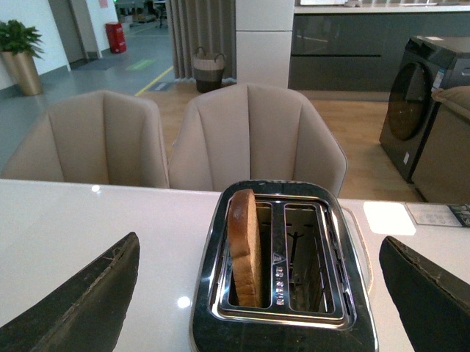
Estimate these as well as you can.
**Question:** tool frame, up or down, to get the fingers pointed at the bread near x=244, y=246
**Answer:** Down

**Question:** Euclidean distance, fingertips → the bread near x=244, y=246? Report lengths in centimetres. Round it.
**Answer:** 16 cm

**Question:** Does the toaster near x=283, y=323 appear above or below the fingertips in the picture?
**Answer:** Below

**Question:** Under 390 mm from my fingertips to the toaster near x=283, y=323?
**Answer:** Yes

